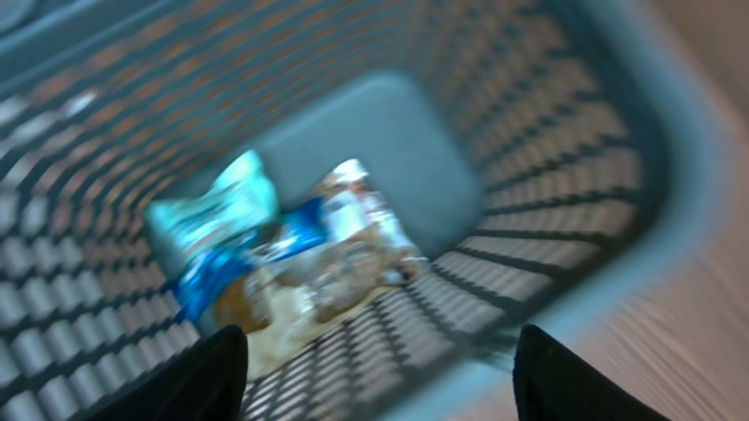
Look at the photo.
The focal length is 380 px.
Operator: Teleop check: in the wrist view, should I jog up or down to line up with the basket at x=474, y=94, and how far (centimetres)?
Robot: A correction of 1.5 cm up.
Operator: Depth estimate for the basket at x=474, y=94, please. Measure in centimetres.
Robot: Maybe 35.3 cm.
Operator: How far forward until the jaws are level with the pale green packet at x=201, y=221 (centimetres)?
Robot: Approximately 28.1 cm.
